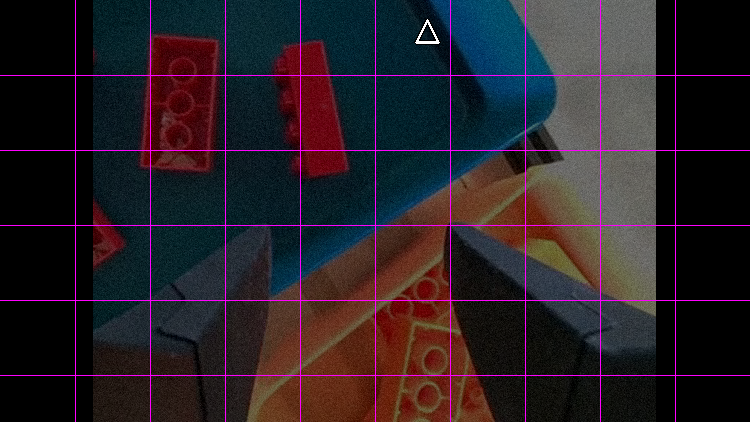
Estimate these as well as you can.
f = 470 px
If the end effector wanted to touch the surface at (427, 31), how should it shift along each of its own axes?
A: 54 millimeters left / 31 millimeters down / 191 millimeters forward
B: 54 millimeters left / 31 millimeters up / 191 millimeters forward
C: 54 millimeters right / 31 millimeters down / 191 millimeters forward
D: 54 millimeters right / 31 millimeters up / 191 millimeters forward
D

